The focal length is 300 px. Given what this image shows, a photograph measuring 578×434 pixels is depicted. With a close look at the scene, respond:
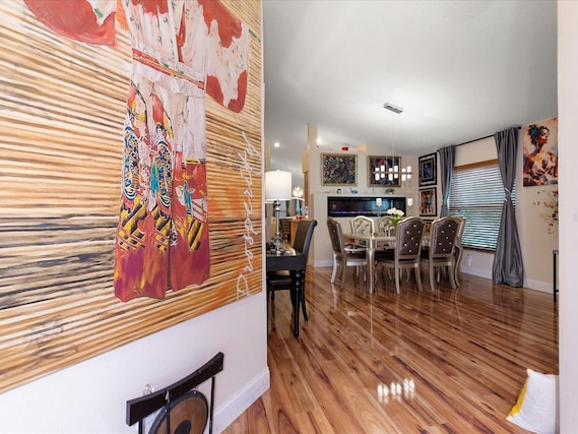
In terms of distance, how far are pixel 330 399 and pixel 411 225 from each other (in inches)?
114

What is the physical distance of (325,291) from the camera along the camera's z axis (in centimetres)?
435

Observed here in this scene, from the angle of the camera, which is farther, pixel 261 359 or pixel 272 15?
pixel 272 15

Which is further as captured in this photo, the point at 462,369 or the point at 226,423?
the point at 462,369

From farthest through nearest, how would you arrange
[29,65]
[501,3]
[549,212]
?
[549,212] → [501,3] → [29,65]

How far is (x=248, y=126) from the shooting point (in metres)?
1.75

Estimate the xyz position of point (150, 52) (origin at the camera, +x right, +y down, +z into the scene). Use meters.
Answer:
(-0.51, -0.61, 1.11)

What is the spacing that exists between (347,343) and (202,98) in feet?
7.21

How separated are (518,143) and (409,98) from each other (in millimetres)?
1884

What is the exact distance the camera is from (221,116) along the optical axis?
153 cm

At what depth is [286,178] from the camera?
2.81 m

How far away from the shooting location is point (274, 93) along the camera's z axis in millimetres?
5333

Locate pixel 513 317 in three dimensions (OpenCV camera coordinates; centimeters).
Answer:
(233, 105, 318)

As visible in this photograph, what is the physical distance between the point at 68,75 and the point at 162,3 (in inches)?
20.9

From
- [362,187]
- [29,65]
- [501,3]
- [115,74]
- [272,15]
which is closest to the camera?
[29,65]

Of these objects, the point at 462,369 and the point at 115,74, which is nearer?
the point at 115,74

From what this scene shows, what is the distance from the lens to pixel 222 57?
1526 millimetres

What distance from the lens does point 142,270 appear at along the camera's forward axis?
1.08m

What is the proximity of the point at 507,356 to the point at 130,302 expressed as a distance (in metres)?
2.64

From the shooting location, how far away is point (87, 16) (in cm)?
90

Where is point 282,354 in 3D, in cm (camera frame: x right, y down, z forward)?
(-5, 107, 236)

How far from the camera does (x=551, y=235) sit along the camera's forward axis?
4.22 m

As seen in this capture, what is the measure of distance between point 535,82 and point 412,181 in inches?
140
